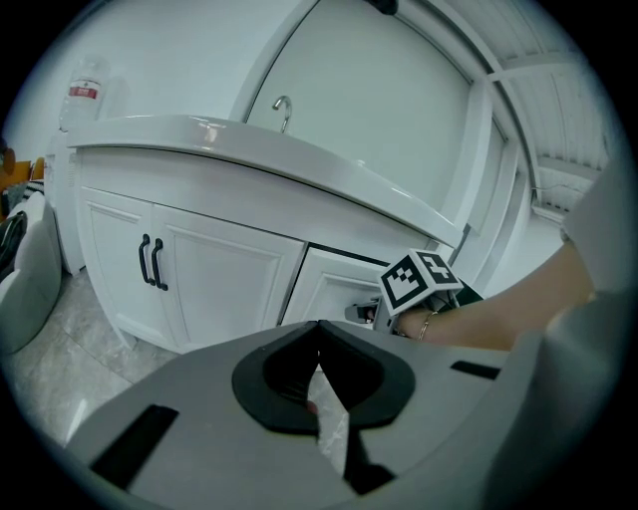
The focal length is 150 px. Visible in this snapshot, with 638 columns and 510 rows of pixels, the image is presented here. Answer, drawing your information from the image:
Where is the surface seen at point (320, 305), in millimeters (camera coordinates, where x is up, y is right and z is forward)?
(-124, 9, 333)

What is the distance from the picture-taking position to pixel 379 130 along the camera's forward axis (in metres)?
0.719

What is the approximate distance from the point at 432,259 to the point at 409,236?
0.141 meters

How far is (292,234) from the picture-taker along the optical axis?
25.3 centimetres

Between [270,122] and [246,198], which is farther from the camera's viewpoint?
[270,122]

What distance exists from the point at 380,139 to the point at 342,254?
886 millimetres

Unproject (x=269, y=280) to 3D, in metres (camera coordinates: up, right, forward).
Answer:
(-0.057, -0.091, 0.283)

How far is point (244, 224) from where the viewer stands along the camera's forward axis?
230 mm

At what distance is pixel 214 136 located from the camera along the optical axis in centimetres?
13.9

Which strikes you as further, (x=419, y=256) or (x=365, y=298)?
(x=365, y=298)

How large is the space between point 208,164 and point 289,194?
0.442 ft

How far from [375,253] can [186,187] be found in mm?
362

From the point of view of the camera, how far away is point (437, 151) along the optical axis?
82.8 centimetres

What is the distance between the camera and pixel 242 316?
0.314 m

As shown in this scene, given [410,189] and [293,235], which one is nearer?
[293,235]

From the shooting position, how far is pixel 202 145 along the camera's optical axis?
14.0cm

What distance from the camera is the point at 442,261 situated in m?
0.177

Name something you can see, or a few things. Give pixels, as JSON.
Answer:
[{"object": "black door pulls", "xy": [155, 264]}]
